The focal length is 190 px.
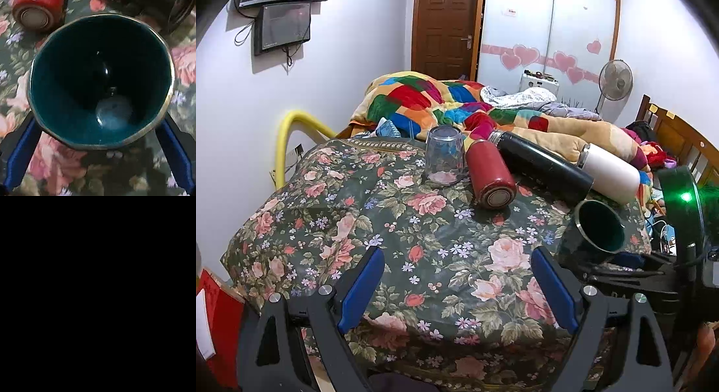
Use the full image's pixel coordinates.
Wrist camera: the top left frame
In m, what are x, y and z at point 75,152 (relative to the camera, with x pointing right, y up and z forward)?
(-0.020, -0.049, 0.163)

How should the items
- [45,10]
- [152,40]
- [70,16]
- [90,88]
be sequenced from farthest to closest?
1. [70,16]
2. [45,10]
3. [90,88]
4. [152,40]

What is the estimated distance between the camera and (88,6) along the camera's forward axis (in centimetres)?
21.8

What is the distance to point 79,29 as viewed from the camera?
0.324ft

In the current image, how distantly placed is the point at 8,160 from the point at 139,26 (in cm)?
9.3

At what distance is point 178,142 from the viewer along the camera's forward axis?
0.086 metres

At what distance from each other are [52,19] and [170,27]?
0.441 ft

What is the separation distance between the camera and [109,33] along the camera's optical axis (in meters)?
0.103

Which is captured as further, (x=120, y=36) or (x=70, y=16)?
(x=70, y=16)

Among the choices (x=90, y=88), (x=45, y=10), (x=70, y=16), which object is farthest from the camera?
(x=70, y=16)

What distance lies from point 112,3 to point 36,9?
0.315 ft

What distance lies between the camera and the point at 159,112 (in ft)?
0.252

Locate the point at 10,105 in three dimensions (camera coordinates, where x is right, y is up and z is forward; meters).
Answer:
(-0.095, -0.011, 0.190)

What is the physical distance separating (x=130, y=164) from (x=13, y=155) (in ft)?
0.335

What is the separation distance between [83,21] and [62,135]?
6.0 cm

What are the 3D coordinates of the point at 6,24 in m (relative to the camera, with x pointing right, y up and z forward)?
(-0.139, 0.107, 0.242)

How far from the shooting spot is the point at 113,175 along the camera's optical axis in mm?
150

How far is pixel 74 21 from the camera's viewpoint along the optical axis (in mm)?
94

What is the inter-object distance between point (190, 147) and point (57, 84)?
8.2 cm

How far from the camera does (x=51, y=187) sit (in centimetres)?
15.5

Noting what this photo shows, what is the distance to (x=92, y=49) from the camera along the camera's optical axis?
114 mm

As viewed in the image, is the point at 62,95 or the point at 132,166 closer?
the point at 62,95

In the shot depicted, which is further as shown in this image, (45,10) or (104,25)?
(45,10)
